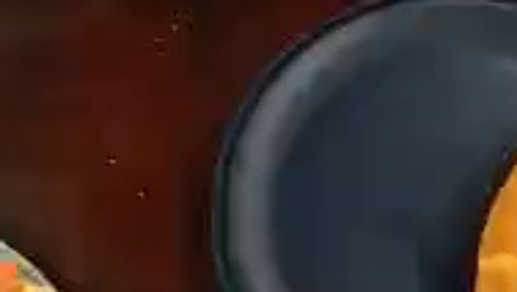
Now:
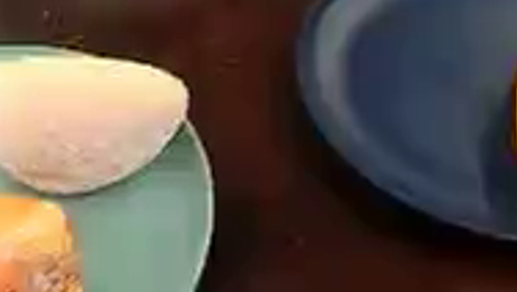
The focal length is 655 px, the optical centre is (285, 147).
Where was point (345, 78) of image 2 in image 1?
[271, 230]
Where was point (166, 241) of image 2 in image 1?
out of view
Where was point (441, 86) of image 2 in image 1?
[389, 236]
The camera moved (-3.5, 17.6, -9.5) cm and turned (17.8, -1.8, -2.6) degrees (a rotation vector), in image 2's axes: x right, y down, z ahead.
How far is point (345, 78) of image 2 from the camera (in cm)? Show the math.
In image 1: (271, 230)
Lens distortion: small
With the camera's turn undone = (271, 230) rotated by (-17.8, 1.8, 2.6) degrees = (282, 452)
Shift in y = 452 - 78 = 374 px
Pixels from centre = 452 - 147 = 305 px
Depth = (focal length · move down - pixels from centre · move ahead) / shift = (655 · 17.6 - 305 · (-9.5)) / 374 = (11528 - (-2897.5)) / 374 = 14425.5 / 374 = 38.6 cm
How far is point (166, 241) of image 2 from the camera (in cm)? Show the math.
In image 1: out of view, so can't triangulate
Depth by eye ≈ 30.4 cm
